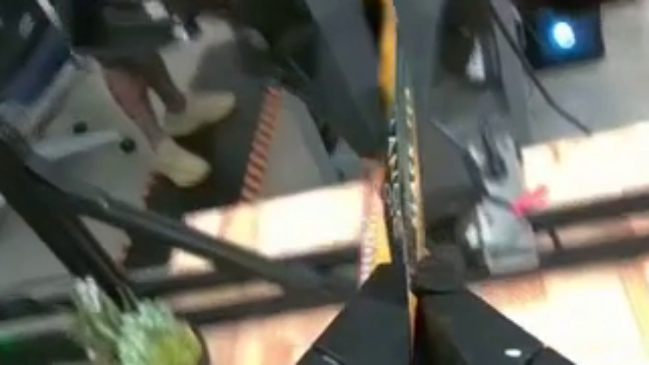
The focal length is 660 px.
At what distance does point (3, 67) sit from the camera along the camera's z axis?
2459 millimetres

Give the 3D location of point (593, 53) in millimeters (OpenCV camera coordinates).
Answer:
(930, -445, 2214)

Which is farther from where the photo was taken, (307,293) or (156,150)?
(156,150)

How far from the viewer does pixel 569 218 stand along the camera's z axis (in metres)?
0.652

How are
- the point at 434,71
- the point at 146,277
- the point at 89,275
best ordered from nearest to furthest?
the point at 434,71 < the point at 89,275 < the point at 146,277

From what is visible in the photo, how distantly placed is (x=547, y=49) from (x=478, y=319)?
222.4 centimetres

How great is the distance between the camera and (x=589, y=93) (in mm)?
2148

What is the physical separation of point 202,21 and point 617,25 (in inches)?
98.80

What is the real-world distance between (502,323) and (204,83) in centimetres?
287.9

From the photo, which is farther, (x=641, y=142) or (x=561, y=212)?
(x=641, y=142)

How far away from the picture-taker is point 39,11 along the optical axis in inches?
105.10

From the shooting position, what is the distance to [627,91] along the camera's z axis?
2091mm

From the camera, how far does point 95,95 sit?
10.556ft

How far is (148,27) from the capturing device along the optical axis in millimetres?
211

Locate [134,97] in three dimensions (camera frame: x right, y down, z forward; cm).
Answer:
(-66.9, -29.9, 235.4)

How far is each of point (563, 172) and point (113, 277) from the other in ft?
1.614

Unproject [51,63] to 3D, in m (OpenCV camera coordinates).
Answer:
(-1.032, -0.451, 2.534)

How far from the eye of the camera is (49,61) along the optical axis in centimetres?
252.4

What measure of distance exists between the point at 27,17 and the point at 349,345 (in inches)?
114.88

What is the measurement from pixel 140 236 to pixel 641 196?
495mm

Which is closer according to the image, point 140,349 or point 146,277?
point 140,349

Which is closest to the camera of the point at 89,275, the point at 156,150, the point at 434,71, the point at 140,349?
the point at 434,71

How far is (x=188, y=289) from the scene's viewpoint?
2.541 feet
